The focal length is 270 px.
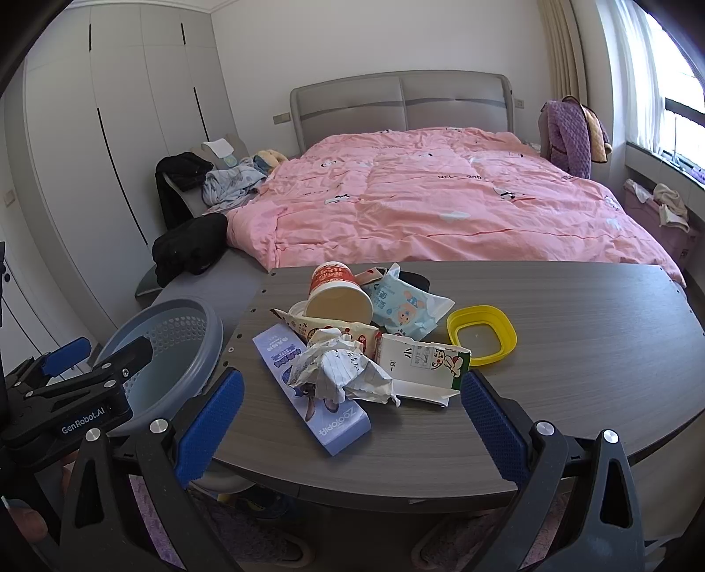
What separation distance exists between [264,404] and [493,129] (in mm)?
2375

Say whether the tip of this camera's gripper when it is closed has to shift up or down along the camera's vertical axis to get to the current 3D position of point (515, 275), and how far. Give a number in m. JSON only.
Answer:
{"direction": "up", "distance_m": 0.064}

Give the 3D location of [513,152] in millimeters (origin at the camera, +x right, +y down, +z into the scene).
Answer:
(978, -867, 1272)

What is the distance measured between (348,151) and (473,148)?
31.91 inches

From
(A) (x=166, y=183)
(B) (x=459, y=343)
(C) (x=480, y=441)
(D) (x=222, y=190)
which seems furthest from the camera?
(D) (x=222, y=190)

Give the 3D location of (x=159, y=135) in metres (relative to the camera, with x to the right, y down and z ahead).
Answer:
(-1.325, -1.094, 1.253)

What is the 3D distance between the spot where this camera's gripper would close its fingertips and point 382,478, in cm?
12.2

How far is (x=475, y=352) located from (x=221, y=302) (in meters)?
0.595

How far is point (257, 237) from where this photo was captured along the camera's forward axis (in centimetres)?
70.0

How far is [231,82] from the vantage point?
71.77 inches

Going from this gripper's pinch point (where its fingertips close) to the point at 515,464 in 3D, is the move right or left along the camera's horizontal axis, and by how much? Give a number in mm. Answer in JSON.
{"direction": "right", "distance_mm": 47}

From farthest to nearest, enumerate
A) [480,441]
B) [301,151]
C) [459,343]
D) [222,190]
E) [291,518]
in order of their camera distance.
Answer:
[301,151]
[222,190]
[291,518]
[459,343]
[480,441]

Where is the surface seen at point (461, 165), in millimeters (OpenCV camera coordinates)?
(507, -605, 1093)

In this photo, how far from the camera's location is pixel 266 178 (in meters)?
1.509

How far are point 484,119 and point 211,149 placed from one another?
211.7 centimetres

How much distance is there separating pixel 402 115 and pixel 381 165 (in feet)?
3.375

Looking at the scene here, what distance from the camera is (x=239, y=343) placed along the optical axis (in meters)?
0.320

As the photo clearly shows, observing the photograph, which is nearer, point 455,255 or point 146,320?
point 146,320

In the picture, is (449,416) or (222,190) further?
(222,190)

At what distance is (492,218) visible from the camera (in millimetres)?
606

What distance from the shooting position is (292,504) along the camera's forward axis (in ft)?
1.645

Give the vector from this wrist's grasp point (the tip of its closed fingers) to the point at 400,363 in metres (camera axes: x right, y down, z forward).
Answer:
(0.041, 0.024, 0.103)

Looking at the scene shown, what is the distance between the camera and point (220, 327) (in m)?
0.333

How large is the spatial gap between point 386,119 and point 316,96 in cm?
63.1

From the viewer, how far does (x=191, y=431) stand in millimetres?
64

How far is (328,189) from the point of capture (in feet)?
3.446

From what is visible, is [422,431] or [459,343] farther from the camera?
[459,343]
